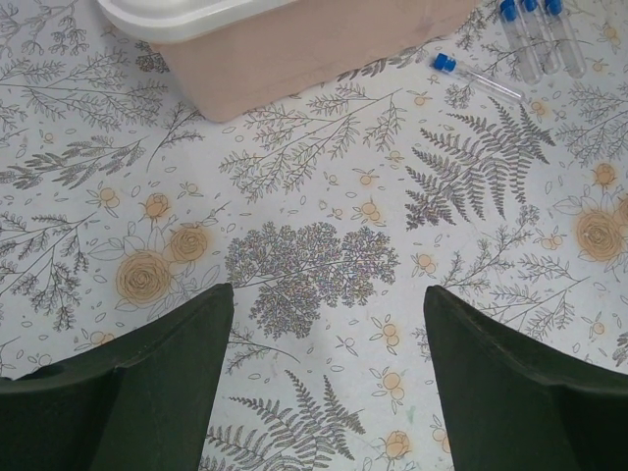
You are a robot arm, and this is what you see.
Input: gripper to the blue cap at pixel (x=444, y=64): go left or go right? Answer in a sentence.
Output: For alignment with the blue cap at pixel (x=444, y=64), the direction of travel is right.
Input: Test item: indicate whether the floral table cover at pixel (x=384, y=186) is located left or right of the gripper. Answer in a sentence.
Output: Compared with the jaws, the floral table cover is off to the right.
Input: In the approach direction, what's the distance between the fingertips and the floral table cover? Answer in centimetres. Answer in a sentence.
Output: The remaining forward travel before the fingers are even with the floral table cover is 17.2cm.
Input: How far in the gripper's pointing direction does the blue cap at pixel (x=444, y=64) lie beyond the fingertips? Answer in centimetres. Answer in a sentence.
Output: Moving straight along its axis, the tool tip reaches the level of the blue cap at pixel (x=444, y=64) after 27.0cm.
